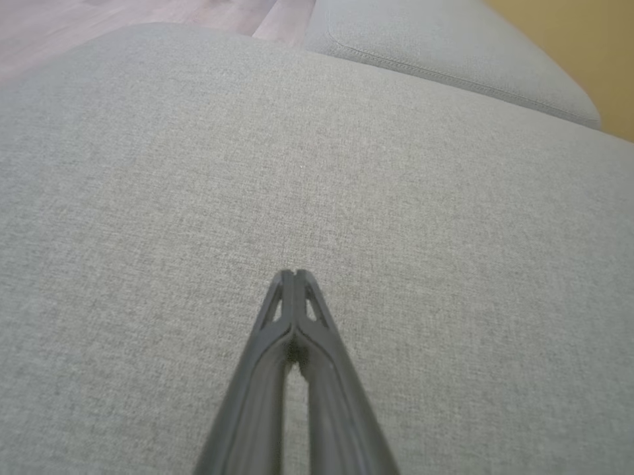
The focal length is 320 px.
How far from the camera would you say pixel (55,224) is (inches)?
5.6 in
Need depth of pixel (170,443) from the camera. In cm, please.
10.3 cm
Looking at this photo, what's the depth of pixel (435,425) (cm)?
12.6 cm
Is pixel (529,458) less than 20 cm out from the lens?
yes
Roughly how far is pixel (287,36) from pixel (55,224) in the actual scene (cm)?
165.4 cm
